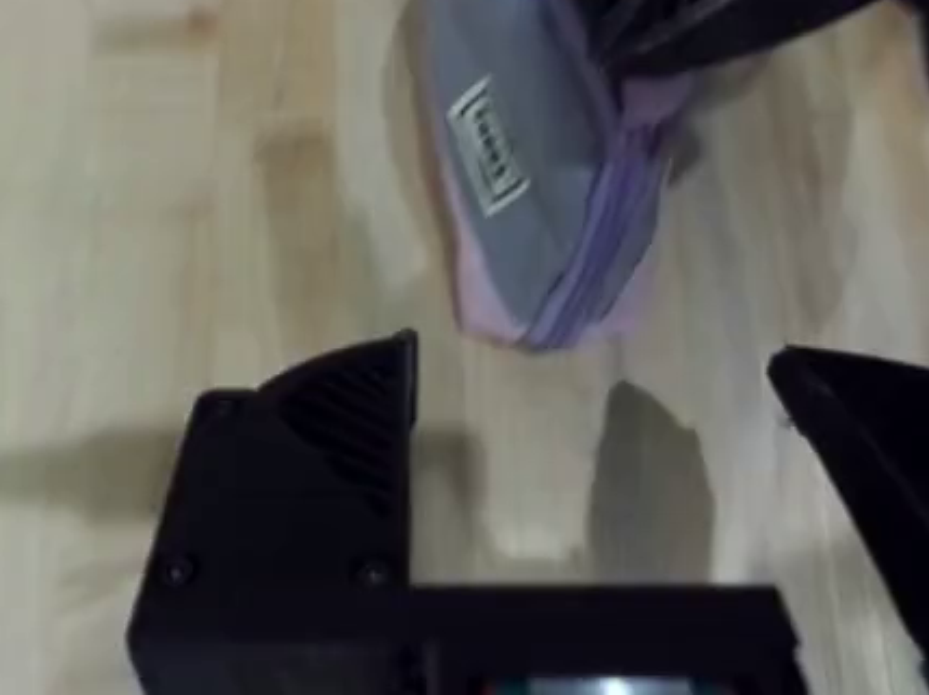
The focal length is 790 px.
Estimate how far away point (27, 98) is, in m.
0.291
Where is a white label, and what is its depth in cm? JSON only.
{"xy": [481, 141], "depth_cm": 26.9}
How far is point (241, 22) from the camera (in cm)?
31.3
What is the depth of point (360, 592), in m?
0.117
